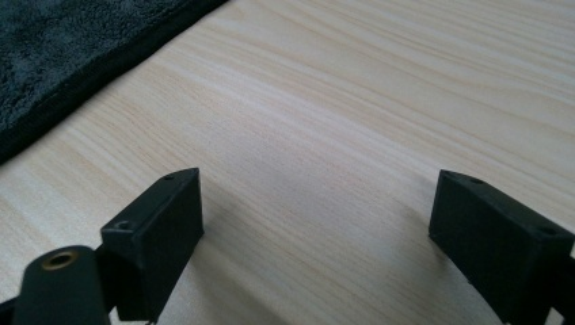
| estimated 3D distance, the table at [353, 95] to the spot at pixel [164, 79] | 87 millimeters |
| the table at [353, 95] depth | 132 millimeters |
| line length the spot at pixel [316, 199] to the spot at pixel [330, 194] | 6 millimeters |
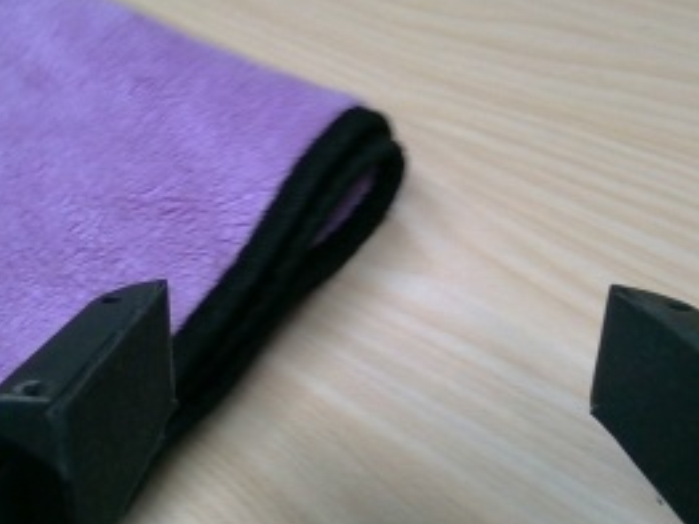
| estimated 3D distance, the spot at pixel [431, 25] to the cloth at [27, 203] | 173 millimeters |
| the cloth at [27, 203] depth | 176 millimeters |
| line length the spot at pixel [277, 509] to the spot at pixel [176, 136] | 119 millimeters |
